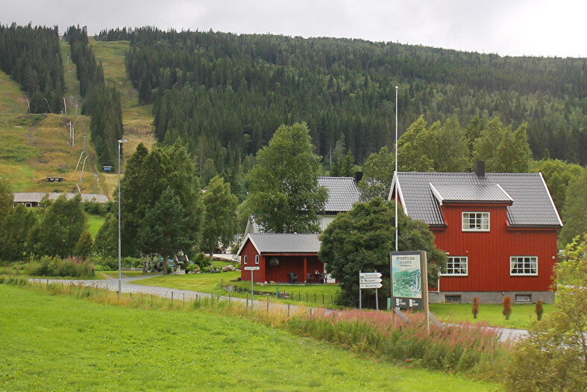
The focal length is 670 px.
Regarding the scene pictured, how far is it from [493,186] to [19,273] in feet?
111

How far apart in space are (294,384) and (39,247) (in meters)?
46.8

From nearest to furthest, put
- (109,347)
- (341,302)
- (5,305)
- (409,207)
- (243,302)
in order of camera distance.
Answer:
1. (109,347)
2. (5,305)
3. (243,302)
4. (341,302)
5. (409,207)

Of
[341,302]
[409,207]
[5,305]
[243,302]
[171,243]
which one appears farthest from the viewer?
[171,243]

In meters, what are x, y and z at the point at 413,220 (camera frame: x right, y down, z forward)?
(7.00, 1.44, 39.60)

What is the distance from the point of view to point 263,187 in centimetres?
6281

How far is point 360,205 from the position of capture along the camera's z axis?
39440 mm

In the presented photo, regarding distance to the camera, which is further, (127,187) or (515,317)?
(127,187)

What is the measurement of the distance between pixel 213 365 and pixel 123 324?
20.2 ft

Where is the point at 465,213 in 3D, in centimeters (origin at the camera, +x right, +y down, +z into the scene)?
(1109, 116, 4401)

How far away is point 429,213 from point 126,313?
938 inches

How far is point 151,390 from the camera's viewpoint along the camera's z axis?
15.5m

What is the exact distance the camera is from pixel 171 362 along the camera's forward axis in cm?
1846

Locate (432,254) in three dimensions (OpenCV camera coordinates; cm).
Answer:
(802, 337, 3933)

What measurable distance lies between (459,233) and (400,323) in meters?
23.6

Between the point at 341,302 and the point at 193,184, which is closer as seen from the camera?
the point at 341,302

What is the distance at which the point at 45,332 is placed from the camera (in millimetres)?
20834

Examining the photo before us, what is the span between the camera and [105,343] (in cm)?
2013

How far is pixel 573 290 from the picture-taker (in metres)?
9.45

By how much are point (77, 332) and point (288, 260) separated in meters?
32.2

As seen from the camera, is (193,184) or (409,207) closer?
(409,207)

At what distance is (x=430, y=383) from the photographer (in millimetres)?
17229

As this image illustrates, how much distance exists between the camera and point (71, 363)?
17531 millimetres
